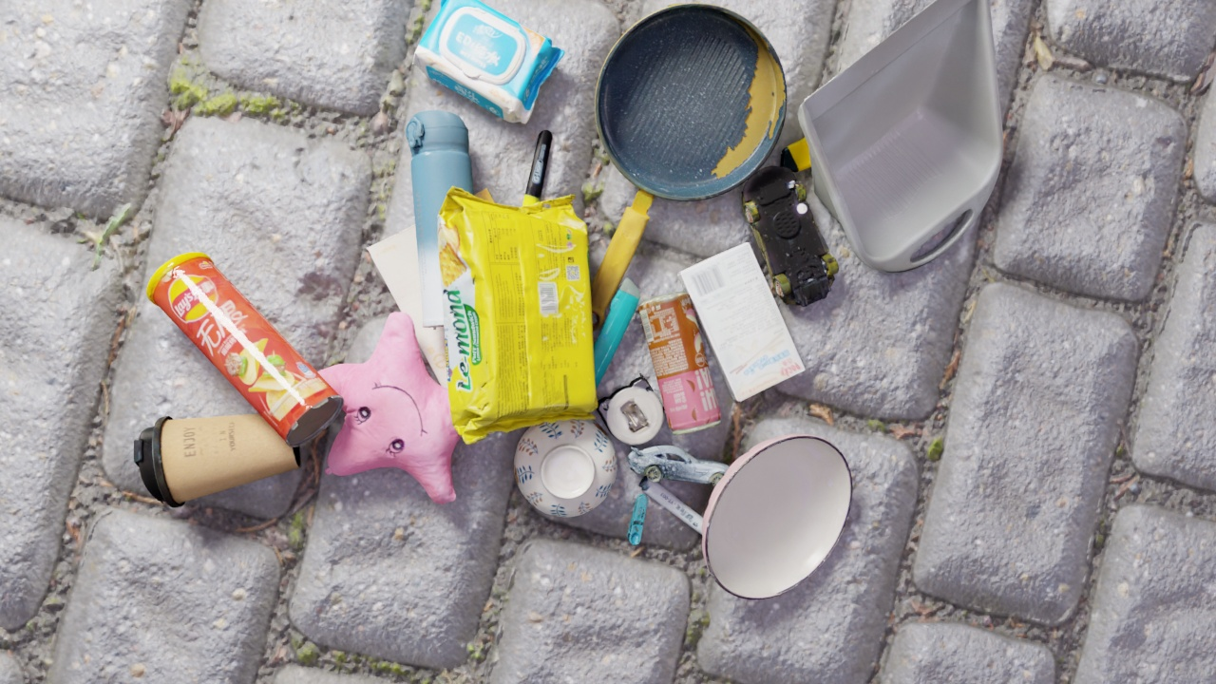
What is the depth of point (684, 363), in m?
0.903
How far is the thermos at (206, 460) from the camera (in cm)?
88.5
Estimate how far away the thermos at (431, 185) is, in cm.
89.8
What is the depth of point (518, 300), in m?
0.841
